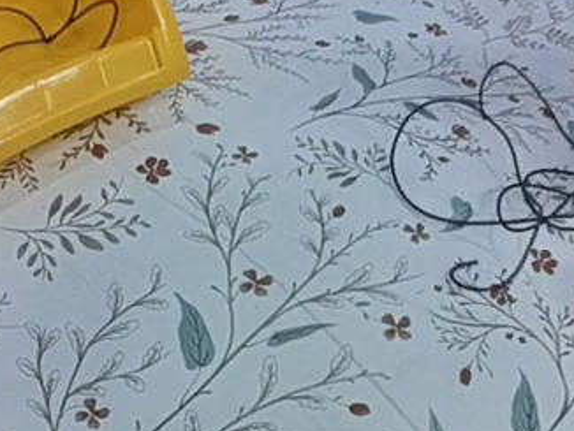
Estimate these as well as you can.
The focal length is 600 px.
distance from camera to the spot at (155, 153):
29 cm.
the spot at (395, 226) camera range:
28 cm.
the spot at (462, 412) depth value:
23 cm.
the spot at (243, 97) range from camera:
33 cm.
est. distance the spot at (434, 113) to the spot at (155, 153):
16 cm.
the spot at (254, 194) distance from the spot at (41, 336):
12 cm.
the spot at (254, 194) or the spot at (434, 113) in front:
The spot at (254, 194).
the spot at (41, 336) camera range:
22 cm.
